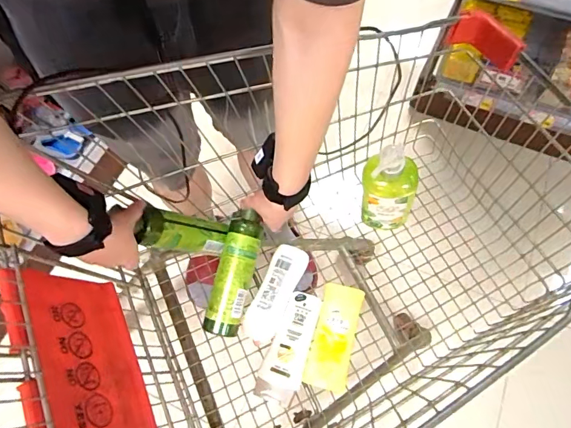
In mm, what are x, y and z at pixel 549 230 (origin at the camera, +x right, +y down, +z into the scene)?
(365, 23, 563)

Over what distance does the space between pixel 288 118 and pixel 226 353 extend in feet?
1.393

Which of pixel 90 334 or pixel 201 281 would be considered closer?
pixel 90 334

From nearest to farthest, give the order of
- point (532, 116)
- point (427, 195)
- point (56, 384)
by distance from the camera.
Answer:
point (56, 384)
point (427, 195)
point (532, 116)

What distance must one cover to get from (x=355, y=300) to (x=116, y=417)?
38.2 cm

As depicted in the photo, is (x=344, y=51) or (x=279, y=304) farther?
(x=279, y=304)

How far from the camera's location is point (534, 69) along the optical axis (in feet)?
3.909

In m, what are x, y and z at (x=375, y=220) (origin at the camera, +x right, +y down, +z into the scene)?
(0.152, 0.012, 0.692)

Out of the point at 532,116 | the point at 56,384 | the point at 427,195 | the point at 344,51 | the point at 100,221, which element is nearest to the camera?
the point at 344,51

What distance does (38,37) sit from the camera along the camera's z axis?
49.2 centimetres

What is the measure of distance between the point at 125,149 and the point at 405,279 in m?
0.505

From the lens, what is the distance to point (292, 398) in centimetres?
62.4

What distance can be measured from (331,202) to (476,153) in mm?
257

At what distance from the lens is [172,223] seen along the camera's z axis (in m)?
0.612

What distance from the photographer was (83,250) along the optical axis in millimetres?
438

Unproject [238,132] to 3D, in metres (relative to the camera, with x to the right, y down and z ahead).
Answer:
(-0.092, -0.162, 0.819)

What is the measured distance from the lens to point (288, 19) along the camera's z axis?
34.2 centimetres

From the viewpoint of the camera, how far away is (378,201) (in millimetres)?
616

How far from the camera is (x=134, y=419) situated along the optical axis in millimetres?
468

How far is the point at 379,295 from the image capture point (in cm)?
68.0

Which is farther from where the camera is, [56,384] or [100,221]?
[100,221]

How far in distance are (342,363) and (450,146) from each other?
1.351 ft

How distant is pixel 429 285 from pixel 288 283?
23.3 centimetres
